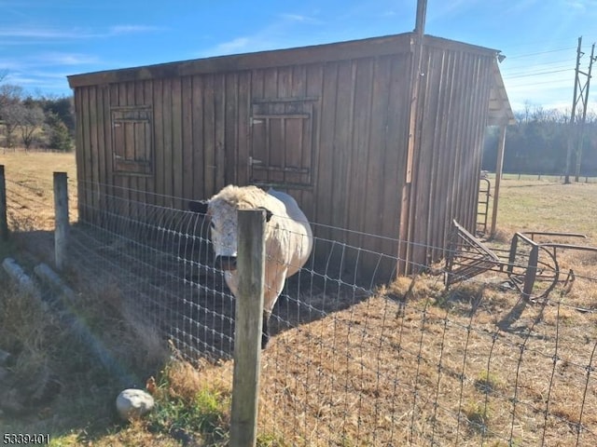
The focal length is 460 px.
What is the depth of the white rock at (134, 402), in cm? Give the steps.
Endpoints: (115, 404), (154, 404)
Actual span ≈ 26.3 cm
Span in the image = 154 - 115 = 39 px
Distance = focal length · actual span / span in the image = 460 · 26.3 / 39 = 310.2 cm
